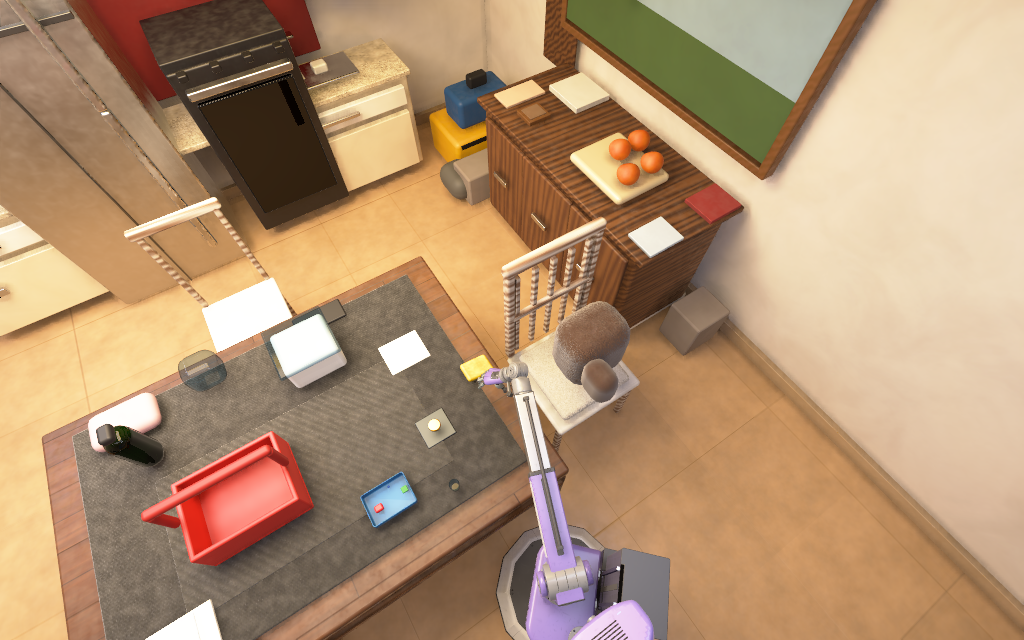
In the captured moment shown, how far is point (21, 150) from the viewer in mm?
2434

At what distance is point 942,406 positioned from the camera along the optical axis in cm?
223.2

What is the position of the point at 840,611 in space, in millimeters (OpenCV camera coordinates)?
(1678, 1489, 2431)

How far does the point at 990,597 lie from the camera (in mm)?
2450

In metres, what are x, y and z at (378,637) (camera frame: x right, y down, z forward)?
(-0.667, 1.587, 2.379)

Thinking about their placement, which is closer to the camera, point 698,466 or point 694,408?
point 698,466

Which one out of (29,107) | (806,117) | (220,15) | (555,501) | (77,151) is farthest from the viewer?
(220,15)

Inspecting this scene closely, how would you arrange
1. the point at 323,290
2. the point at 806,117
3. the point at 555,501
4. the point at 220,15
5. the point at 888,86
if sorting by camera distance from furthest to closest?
1. the point at 323,290
2. the point at 220,15
3. the point at 806,117
4. the point at 888,86
5. the point at 555,501

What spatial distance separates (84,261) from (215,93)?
1438 millimetres

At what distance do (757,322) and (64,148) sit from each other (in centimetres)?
404.0

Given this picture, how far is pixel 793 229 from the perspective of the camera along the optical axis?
2466 mm

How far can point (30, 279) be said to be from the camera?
2.978 meters

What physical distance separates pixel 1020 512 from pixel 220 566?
3.438m

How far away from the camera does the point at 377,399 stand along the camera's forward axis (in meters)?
2.181

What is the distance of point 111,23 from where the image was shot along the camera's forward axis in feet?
8.969

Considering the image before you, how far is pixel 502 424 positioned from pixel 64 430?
196.1 centimetres

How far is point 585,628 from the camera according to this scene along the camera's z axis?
109.8cm

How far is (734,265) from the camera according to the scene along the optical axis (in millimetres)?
2941

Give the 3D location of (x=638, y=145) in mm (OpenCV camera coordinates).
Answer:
(713, -983, 2682)

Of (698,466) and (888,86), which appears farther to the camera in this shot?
(698,466)

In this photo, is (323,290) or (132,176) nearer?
(132,176)

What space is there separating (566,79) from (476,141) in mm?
951

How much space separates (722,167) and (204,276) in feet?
11.850
